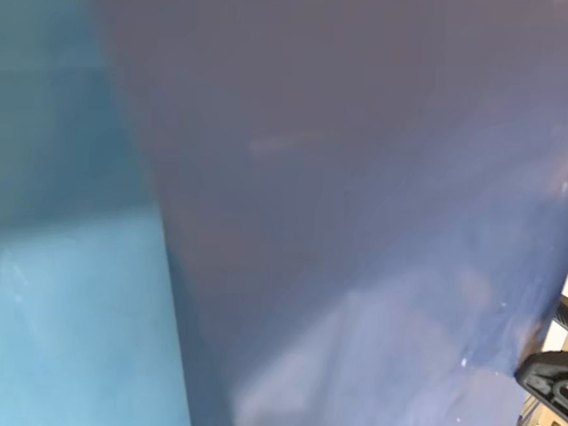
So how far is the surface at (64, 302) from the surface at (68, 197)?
Around 2.5 cm.
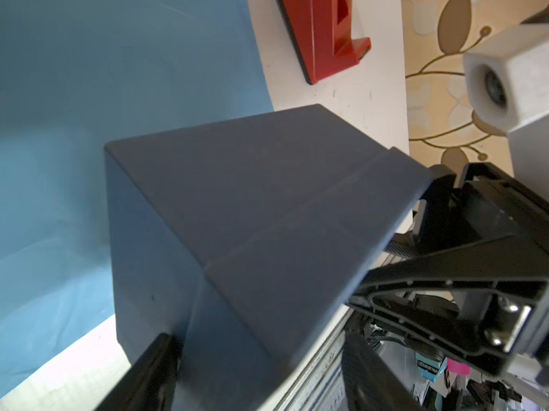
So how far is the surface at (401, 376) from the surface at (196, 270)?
Around 72.3 cm.
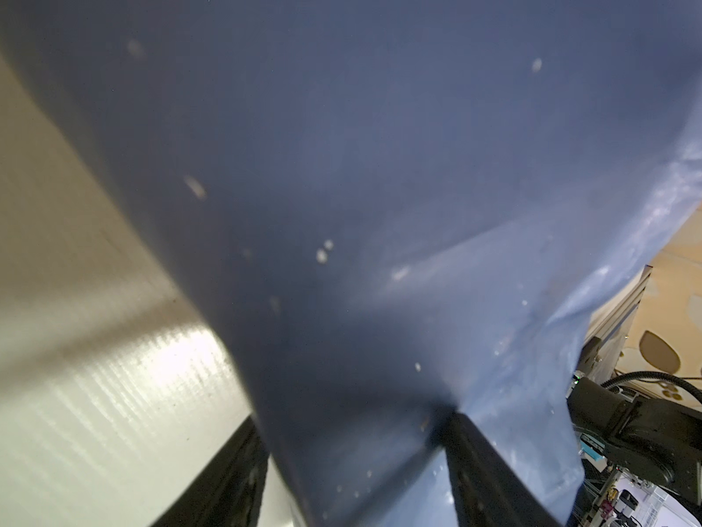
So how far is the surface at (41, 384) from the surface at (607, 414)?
Around 53.0 cm.
